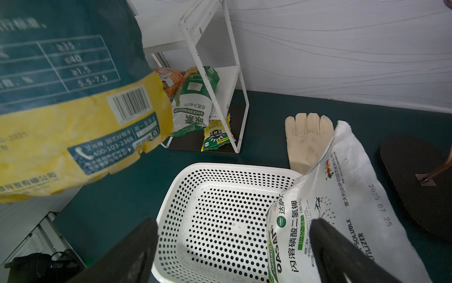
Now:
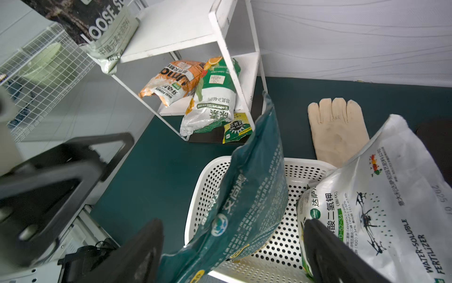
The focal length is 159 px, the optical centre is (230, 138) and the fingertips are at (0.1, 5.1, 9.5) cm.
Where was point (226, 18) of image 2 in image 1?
[199, 28]
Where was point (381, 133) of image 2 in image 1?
[333, 139]
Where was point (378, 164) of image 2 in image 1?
[331, 167]
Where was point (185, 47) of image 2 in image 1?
[160, 50]
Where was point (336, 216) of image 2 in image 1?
[299, 222]
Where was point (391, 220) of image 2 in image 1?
[339, 221]
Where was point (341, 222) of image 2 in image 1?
[302, 228]
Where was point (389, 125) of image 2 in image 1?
[339, 131]
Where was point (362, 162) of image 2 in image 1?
[321, 167]
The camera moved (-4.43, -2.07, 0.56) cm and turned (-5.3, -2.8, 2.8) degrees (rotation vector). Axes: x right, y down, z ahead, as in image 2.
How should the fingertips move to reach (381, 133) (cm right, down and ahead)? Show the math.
Match in image 1: (333, 139)
Lens distortion: small
Corrected for the turn = (333, 139) rotated by (5.3, 2.8, -2.8) degrees = (345, 119)
Parallax in x = 345 - 381 = -36 px
Pixels from centre = 345 - 230 = 115 px
Depth = (focal length * move right - pixels from centre * move ahead) / parallax = (159 * (-4.43) - 115 * 0.56) / (-36) = (-704.37 - 64.4) / (-36) = -768.77 / (-36) = 21.4 cm
Right of the camera = (x - centre x) * depth / focal length = (381 - 230) * 21.4 / 159 = 20.3 cm
Down from the camera = (y - centre y) * depth / focal length = (133 - 138) * 21.4 / 159 = -0.7 cm
Offset = (right, down, depth) - fingertips = (20.3, -0.7, 21.4) - (0.1, 5.1, 9.5) = (20.2, -5.8, 11.9) cm
Between the fingers? no
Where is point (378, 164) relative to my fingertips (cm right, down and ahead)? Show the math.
Match in image 1: (331, 167)
Lens distortion: small
Corrected for the turn = (331, 167) rotated by (5.3, 2.8, -2.8) degrees = (342, 147)
Parallax in x = 342 - 378 = -36 px
Pixels from centre = 342 - 230 = 112 px
Depth = (focal length * move right - pixels from centre * move ahead) / parallax = (159 * (-4.43) - 112 * 0.56) / (-36) = (-704.37 - 62.72) / (-36) = -767.09 / (-36) = 21.3 cm
Right of the camera: about 20.0 cm
Down from the camera: about 3.3 cm
Offset = (right, down, depth) - fingertips = (20.0, 3.3, 21.3) - (0.1, 5.1, 9.5) = (19.9, -1.8, 11.8) cm
Between the fingers? no
